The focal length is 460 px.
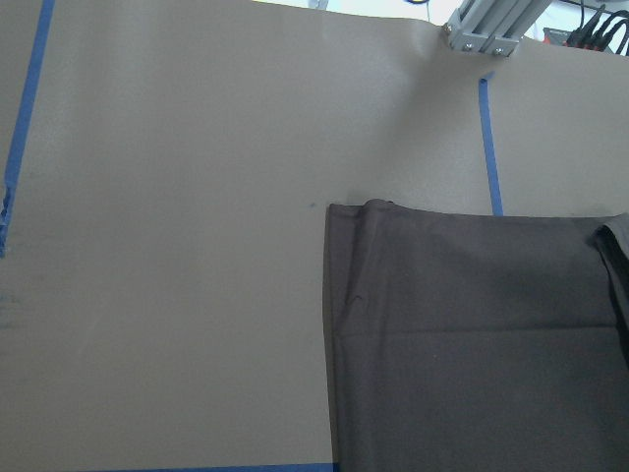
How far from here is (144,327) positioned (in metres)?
0.325

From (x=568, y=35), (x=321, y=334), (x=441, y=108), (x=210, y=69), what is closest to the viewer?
(x=321, y=334)

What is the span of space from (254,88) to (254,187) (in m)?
0.095

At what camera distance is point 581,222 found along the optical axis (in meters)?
0.426

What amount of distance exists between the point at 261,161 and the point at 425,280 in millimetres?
168

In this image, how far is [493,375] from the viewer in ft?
1.186

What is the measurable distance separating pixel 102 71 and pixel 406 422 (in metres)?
0.370

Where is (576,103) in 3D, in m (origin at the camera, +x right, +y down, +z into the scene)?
(0.270, -0.139, 0.471)

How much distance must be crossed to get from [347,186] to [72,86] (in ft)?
0.786

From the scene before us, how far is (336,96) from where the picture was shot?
0.417 m

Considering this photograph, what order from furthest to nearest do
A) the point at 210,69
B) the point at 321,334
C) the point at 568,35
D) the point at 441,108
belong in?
the point at 568,35
the point at 441,108
the point at 210,69
the point at 321,334

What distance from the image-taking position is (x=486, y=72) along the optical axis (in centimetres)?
46.0

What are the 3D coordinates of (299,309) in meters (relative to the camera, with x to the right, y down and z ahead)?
(-0.012, 0.054, 0.351)

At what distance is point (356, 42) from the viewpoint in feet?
1.442

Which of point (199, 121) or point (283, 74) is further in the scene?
point (283, 74)

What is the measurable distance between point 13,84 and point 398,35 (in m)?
0.344

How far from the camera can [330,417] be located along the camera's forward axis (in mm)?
330

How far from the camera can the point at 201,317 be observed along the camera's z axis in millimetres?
335

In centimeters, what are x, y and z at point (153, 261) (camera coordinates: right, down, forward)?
(-12.0, 1.7, 34.1)

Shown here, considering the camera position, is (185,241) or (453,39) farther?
(453,39)

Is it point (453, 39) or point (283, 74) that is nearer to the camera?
point (283, 74)

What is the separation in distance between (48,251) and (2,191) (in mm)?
59

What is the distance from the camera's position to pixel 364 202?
39.1cm
